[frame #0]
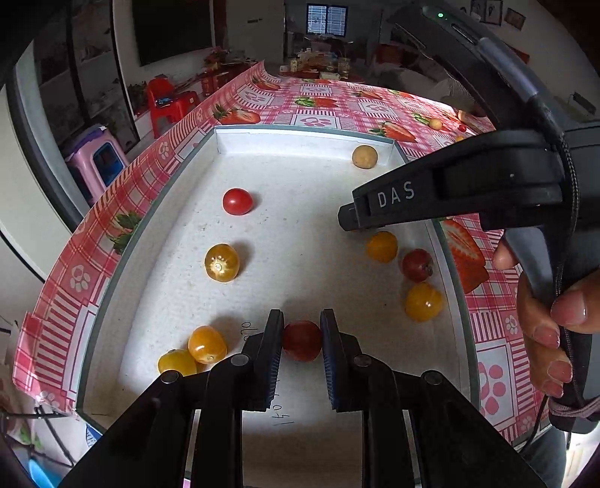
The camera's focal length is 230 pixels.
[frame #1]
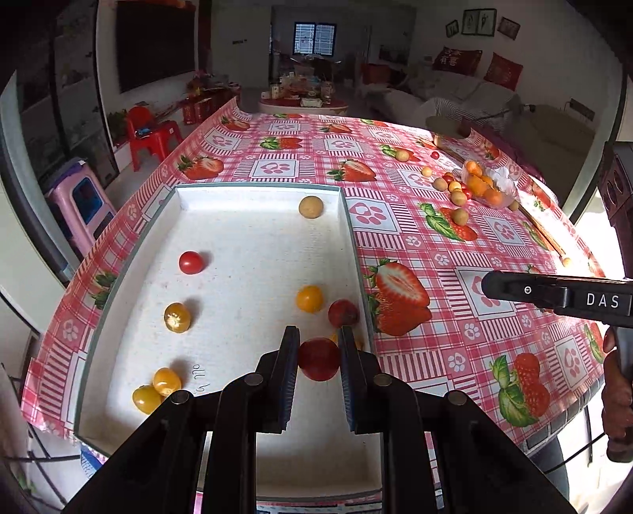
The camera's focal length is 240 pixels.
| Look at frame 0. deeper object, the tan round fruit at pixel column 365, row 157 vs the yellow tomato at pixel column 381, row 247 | The tan round fruit. |
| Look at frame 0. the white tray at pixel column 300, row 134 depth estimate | 23 centimetres. |
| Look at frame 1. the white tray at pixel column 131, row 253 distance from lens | 18 centimetres. |
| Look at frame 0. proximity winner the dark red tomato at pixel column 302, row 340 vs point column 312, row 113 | The dark red tomato at pixel column 302, row 340. |
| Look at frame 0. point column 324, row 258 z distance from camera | 16 centimetres. |
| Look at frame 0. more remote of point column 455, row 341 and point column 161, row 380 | Point column 455, row 341. |
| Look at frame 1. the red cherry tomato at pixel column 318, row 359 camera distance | 11 centimetres. |
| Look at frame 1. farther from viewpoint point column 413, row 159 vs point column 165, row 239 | Point column 413, row 159. |
